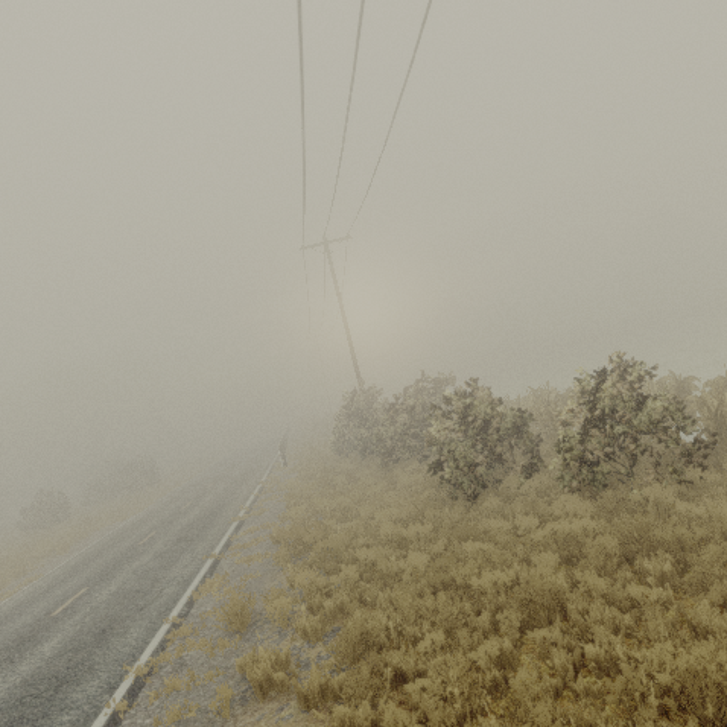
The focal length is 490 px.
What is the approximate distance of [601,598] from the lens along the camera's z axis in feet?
20.1

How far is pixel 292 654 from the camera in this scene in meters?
7.27

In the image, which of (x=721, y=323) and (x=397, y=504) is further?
(x=721, y=323)

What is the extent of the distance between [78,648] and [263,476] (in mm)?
18413

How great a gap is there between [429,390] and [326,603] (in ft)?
51.7

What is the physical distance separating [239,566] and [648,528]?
377 inches

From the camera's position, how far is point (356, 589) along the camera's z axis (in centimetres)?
882

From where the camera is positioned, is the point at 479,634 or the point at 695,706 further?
the point at 479,634

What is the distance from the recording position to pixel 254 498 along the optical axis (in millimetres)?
21607

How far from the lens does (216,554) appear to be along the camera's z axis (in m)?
13.8

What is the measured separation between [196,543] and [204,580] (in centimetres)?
394

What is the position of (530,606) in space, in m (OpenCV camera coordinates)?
(2.16, 3.17, 6.21)

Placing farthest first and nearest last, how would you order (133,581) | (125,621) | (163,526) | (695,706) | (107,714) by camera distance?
1. (163,526)
2. (133,581)
3. (125,621)
4. (107,714)
5. (695,706)

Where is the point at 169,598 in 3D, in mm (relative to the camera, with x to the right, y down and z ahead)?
(-4389, 5356, 10964)

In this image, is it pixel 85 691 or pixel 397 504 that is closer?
pixel 85 691

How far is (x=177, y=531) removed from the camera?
18.2 m

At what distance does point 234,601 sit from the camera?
335 inches

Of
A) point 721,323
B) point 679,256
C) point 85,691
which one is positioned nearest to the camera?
point 85,691
